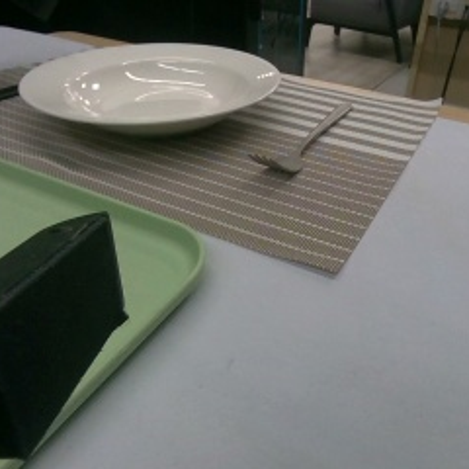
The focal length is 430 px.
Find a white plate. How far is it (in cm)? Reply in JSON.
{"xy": [145, 88], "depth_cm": 41.4}
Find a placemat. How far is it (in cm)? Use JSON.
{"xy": [298, 217], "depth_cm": 26.7}
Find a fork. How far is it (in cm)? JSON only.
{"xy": [286, 161], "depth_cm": 32.3}
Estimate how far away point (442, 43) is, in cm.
138.2
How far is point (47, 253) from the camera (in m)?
0.069
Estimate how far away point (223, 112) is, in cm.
31.0
